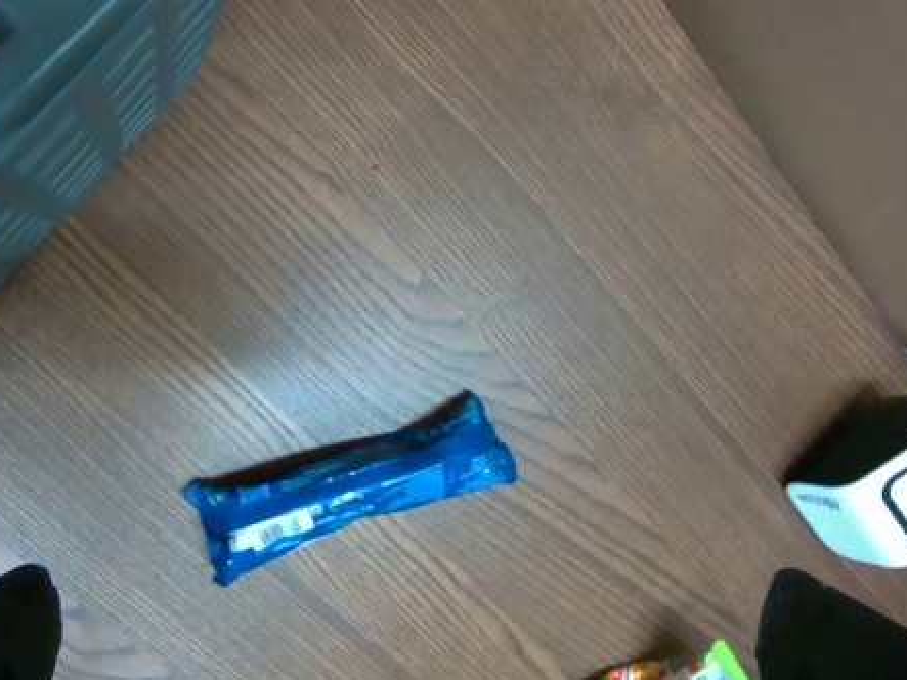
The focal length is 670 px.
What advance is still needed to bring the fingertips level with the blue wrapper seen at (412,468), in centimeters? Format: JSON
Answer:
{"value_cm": 26}
